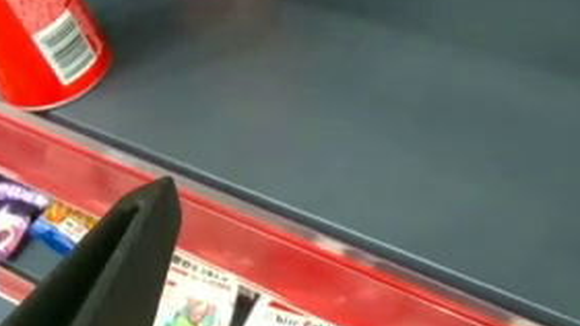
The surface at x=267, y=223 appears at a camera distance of 31.5 cm.
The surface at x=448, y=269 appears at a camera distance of 27.6 cm.
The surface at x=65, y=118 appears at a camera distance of 39.3 cm.
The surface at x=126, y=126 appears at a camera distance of 37.6 cm.
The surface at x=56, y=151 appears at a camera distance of 38.6 cm.
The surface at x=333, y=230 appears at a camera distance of 30.4 cm.
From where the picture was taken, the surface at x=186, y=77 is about 39.5 cm away.
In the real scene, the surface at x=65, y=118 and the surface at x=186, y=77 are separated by 6.9 cm, point to point.
